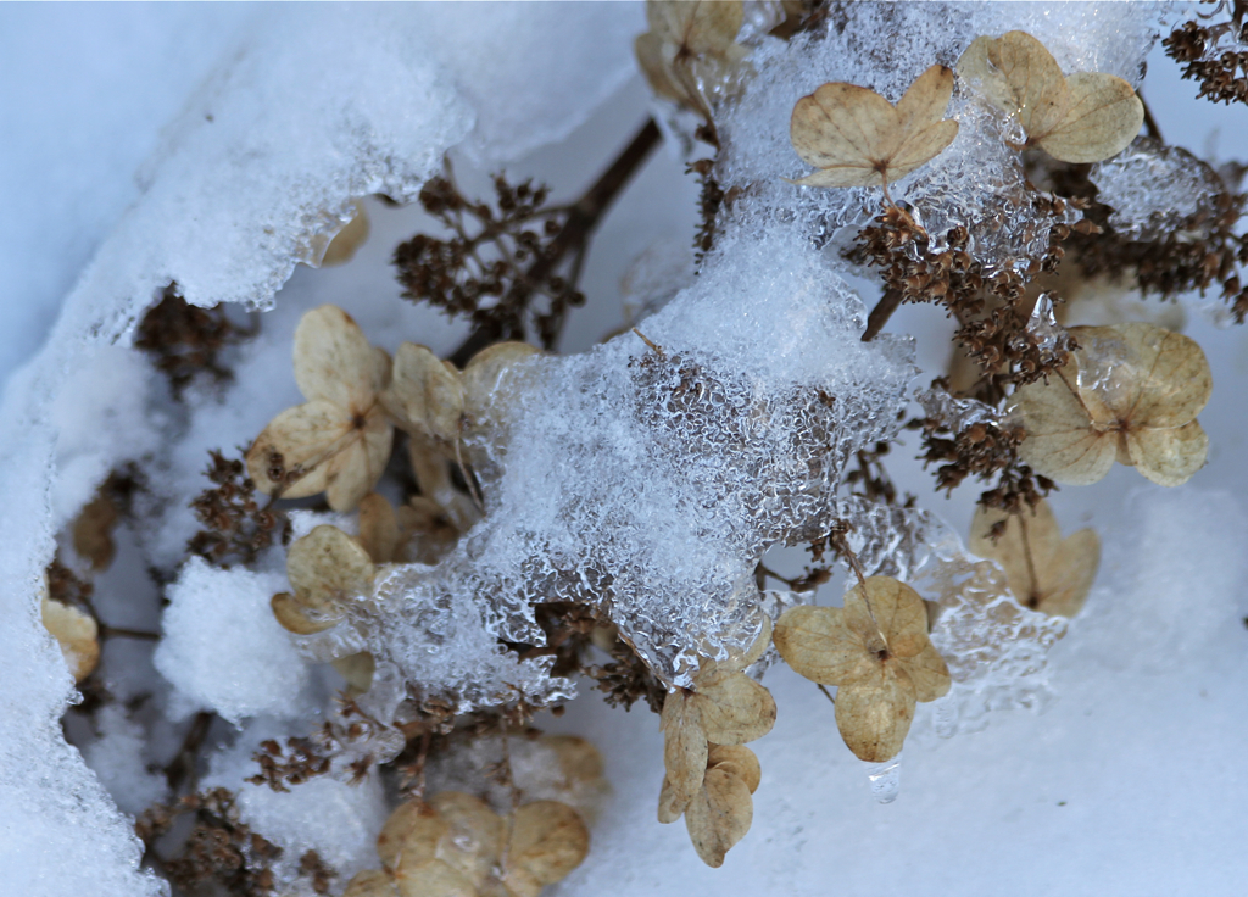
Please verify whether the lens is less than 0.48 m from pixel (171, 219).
Yes

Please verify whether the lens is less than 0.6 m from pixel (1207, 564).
Yes

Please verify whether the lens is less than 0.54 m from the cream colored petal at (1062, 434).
Yes

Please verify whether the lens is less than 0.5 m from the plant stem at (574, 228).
Yes

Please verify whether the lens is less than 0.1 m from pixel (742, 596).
No

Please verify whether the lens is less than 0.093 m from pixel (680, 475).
No

